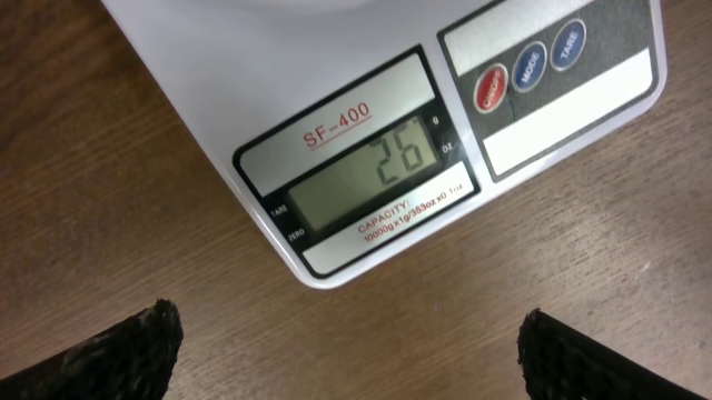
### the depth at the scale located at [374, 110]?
Around 11.4 cm.

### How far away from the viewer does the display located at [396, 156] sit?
Maybe 12.1 cm.

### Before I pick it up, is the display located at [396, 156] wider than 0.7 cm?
yes

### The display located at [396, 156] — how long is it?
I make the display located at [396, 156] about 4.9 cm.

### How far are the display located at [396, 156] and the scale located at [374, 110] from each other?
Close to 1.7 cm.

